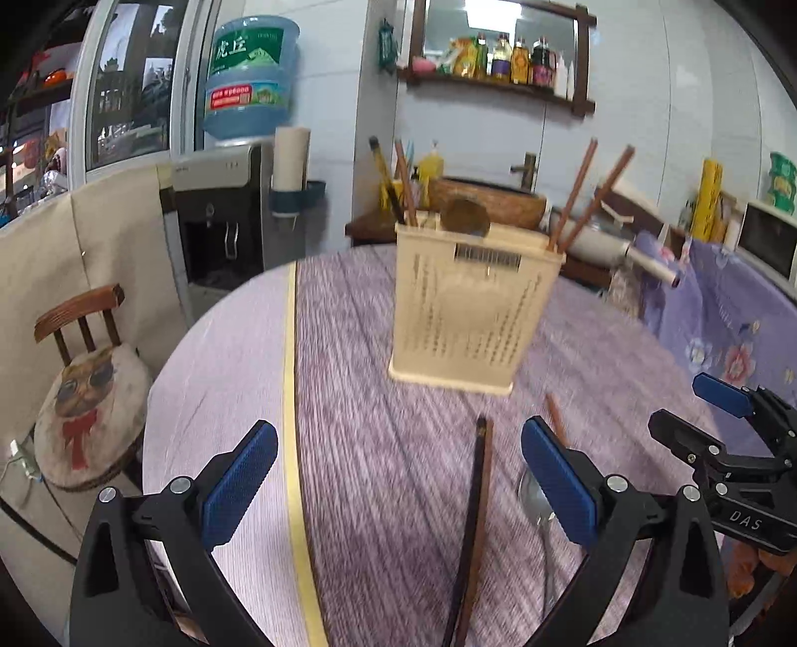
If this photo were rotated 90 degrees counterclockwise, would the metal spoon near (535,504) end up nearer the bottom or top?
top

If this photo were printed on thin paper and held up to a light, would the metal spoon near (535,504) look to the right or left of the yellow strip near (289,382) when seen from the front?
right

Quick one: tapping the brown chopstick near (552,246) to move it nearer the yellow strip near (289,382). left or right side, as seen in the image?
right

